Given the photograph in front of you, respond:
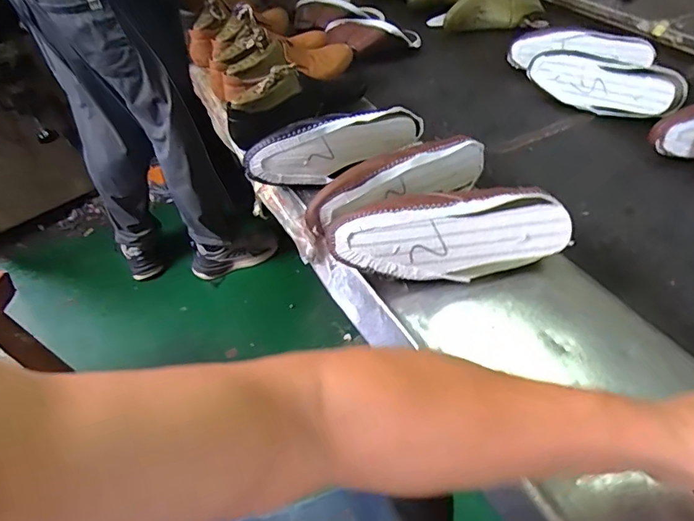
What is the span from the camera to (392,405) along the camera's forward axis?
0.987 ft

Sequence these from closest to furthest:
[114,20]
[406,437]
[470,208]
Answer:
[406,437]
[470,208]
[114,20]

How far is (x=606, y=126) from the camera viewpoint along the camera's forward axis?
867 millimetres

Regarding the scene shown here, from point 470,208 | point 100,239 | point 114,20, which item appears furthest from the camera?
point 100,239

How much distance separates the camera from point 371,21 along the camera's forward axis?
1073 millimetres

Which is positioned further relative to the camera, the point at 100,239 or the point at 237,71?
the point at 100,239

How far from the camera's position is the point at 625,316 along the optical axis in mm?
529

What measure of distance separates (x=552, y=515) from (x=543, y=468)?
0.377ft

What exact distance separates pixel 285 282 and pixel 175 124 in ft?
2.093

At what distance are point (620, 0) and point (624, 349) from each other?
43.41 inches

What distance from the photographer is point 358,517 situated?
0.542m

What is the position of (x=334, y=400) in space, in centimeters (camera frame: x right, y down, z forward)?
(-0.8, 8.4, 29.2)

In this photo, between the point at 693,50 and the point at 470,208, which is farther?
the point at 693,50

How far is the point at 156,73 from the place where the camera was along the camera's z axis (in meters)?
1.030

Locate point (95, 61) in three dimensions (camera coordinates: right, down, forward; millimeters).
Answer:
(-537, -425, 1030)

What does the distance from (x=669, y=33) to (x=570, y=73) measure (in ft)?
1.154

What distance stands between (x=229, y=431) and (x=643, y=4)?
4.772 feet

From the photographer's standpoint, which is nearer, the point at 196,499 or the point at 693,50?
the point at 196,499

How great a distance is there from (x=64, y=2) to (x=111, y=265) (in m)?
0.941

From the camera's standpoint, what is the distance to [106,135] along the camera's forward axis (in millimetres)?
1366

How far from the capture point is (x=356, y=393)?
299 mm

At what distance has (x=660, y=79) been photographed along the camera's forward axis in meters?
0.812

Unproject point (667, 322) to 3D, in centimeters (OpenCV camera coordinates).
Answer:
(36.4, 7.0, 56.4)
